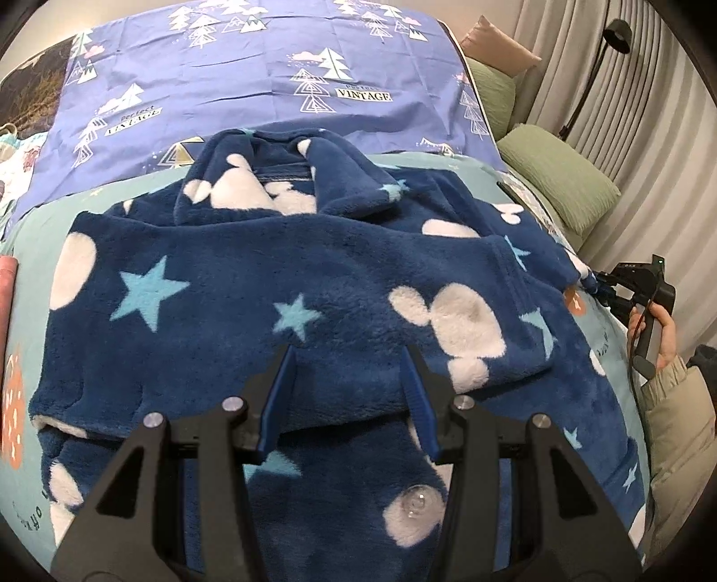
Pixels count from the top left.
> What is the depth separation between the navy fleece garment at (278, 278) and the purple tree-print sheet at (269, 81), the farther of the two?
around 14.2 in
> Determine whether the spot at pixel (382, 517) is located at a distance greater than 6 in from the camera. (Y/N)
N
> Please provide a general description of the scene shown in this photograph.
A navy fleece item with a printed pattern lies partly folded on a bed covered with a pale green patterned sheet, with a purple tree-print fabric behind it. Two dark gripper jaws extend into view from the bottom, and a person's hand holds another black device at the right. Cushions and pale curtains are visible in the background.
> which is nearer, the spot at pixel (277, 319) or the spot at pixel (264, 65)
the spot at pixel (277, 319)
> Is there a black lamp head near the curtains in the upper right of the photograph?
Yes, there is.
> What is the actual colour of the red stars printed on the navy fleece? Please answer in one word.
Blue
